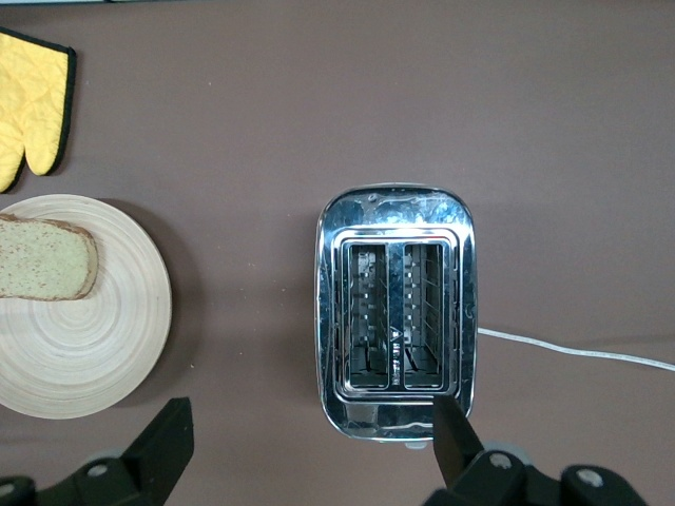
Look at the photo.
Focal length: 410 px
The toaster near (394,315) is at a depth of 0.39m.
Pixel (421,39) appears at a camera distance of 0.55m.
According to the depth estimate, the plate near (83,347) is 0.58m from the camera.
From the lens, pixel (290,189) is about 0.57m away.
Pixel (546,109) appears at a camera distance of 0.55m.
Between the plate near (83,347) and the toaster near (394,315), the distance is 0.46m.
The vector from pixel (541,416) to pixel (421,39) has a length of 0.55m.
